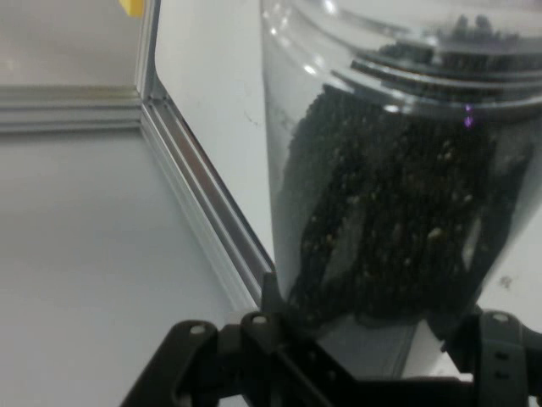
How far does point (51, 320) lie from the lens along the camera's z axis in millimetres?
641

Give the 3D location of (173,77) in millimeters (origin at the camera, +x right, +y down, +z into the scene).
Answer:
(-139, -178, 727)

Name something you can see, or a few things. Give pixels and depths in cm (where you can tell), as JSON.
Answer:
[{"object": "metal rail", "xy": [203, 212], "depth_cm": 80.2}, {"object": "clear cup", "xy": [389, 170]}]

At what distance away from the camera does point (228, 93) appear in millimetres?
581

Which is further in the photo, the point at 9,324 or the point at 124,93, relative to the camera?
the point at 124,93

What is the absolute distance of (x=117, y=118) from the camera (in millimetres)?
979

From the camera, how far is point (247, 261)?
730mm

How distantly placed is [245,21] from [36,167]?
496 mm

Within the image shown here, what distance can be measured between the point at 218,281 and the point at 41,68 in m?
0.65

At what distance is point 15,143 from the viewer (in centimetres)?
87.6

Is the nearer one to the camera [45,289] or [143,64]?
[45,289]

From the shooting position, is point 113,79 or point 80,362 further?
point 113,79

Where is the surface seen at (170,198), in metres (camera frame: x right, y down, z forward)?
(-0.173, -0.007, 0.879)

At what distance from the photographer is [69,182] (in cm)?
84.0

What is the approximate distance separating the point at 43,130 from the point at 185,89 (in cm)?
36.5

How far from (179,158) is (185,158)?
0.01 meters

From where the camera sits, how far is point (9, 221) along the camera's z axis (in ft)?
2.44

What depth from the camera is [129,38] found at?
1.26 metres
